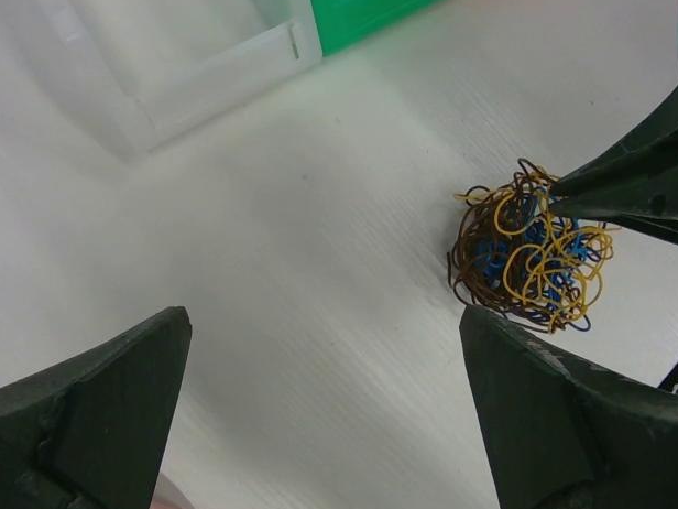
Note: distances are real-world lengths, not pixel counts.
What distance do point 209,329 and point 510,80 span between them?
0.259 metres

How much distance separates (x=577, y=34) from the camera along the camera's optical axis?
34.1 cm

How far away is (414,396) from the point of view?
0.298m

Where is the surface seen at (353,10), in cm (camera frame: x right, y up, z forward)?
(0.8, 13.9, 27.0)

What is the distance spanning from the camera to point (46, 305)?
0.265 meters

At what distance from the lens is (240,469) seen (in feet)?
0.906

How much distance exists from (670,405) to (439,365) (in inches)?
9.27

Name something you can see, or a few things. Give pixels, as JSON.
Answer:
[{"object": "cables", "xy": [529, 259]}]

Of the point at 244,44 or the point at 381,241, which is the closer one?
the point at 244,44

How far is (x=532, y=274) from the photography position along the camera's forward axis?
0.267m

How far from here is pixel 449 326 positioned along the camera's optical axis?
306 mm

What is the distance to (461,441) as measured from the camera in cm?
30.1

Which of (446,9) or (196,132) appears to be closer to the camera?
(196,132)

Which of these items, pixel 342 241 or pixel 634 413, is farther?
pixel 342 241

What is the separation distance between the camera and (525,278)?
10.62 inches

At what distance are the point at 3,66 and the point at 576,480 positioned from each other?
34.0 cm

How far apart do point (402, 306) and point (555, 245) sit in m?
0.098

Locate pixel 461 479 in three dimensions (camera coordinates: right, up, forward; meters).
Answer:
(0.077, -0.142, 0.299)
